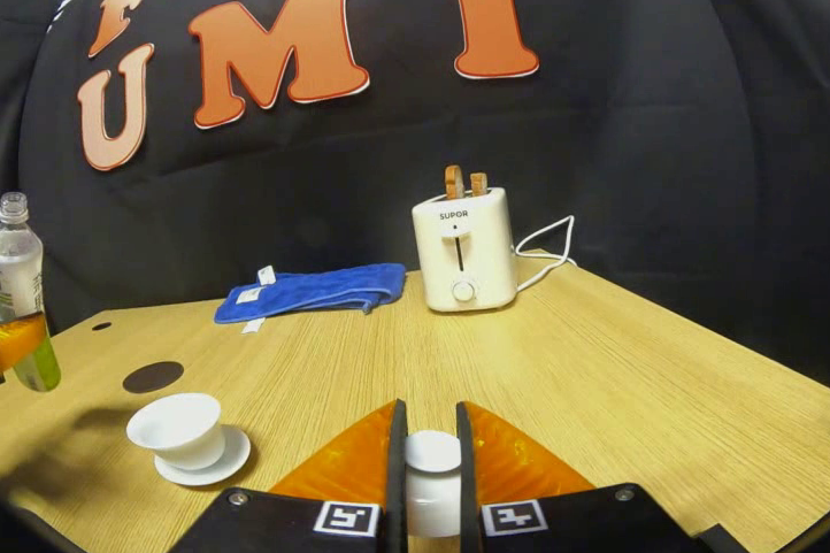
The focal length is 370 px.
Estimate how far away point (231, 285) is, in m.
0.81
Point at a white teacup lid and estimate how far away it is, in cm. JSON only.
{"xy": [432, 479], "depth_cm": 9.2}
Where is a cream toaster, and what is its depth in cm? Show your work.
Pixel: (465, 251)
Endpoints: (416, 245), (510, 233)
Span in the image = sqrt((510 - 416)^2 + (245 - 233)^2) = 95 px
True span: about 13.5 cm
Depth = focal length * true span / span in the image = 370 * 13.5 / 95 = 52.6 cm
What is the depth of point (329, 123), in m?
0.70
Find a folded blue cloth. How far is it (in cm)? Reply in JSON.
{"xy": [314, 290], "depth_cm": 67.8}
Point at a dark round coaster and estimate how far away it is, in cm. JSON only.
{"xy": [153, 377], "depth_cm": 38.9}
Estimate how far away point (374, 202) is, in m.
0.76
